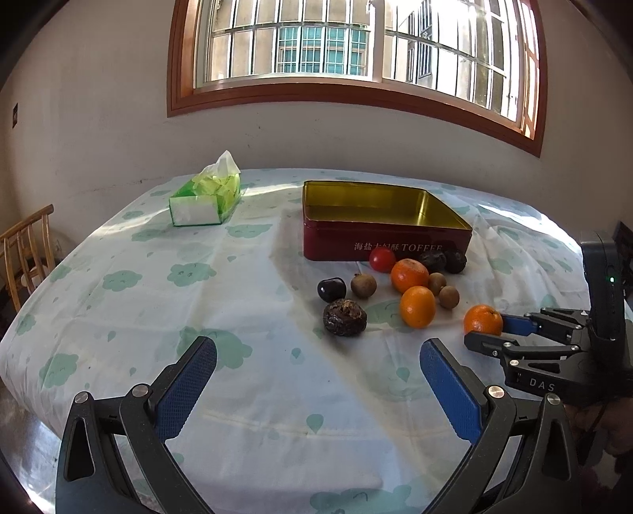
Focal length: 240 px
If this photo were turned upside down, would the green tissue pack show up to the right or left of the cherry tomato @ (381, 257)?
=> Right
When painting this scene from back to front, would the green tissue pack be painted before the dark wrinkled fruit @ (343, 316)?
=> Yes
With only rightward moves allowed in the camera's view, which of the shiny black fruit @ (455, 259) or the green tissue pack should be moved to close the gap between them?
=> The green tissue pack
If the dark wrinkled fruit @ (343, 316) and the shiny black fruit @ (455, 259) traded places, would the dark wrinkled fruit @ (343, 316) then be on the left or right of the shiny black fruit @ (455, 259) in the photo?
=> Right
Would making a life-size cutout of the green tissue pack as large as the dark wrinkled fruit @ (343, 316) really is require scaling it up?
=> No
